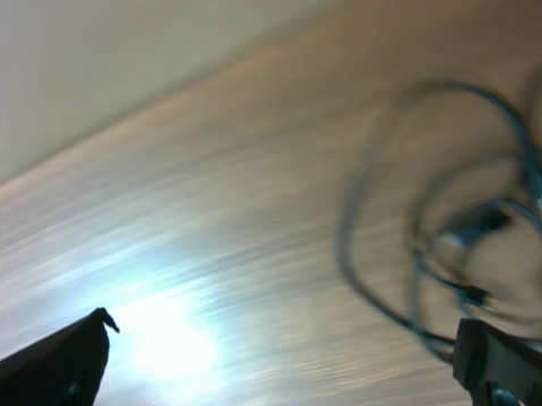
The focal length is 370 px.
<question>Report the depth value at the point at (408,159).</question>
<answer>36 cm.</answer>
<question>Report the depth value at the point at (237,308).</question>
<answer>40 cm.</answer>
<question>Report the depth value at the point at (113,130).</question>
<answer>50 cm.</answer>
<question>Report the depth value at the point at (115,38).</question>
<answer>37 cm.</answer>
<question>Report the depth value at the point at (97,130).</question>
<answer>51 cm.</answer>
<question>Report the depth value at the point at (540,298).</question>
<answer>31 cm.</answer>
